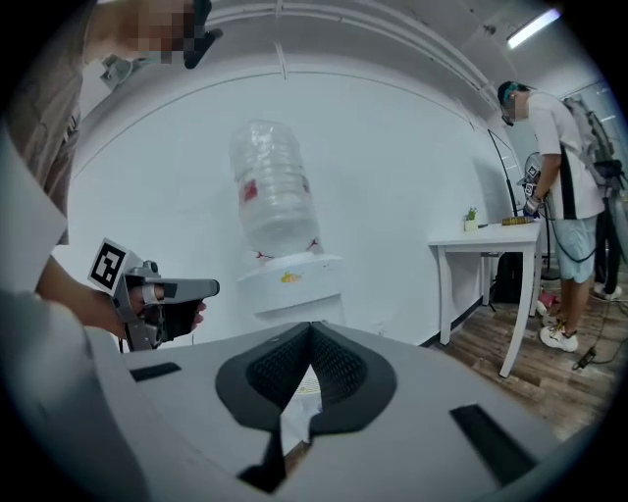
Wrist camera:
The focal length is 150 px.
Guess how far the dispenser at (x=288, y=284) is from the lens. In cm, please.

36.8 centimeters.

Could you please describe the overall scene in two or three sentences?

This is a wide-angle, fisheye view of an indoor room with pale walls, seen from just behind a gripper with dark, textured fingers. A large clear bottle sits upside down on a white base ahead, and a hand at the left holds a grey device with a black-and-white square marker. On the right, a person in a white top and light shorts stands at a white table on a wood-look floor.

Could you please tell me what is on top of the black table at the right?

The table is white; a few small items are on it.

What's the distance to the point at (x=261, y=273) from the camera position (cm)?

36.0 centimeters.

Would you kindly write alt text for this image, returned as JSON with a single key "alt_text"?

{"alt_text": "Fisheye view from a gripper with dark fingers, facing a water dispenser topped with a clear bottle, with a person standing at a white table on the right."}

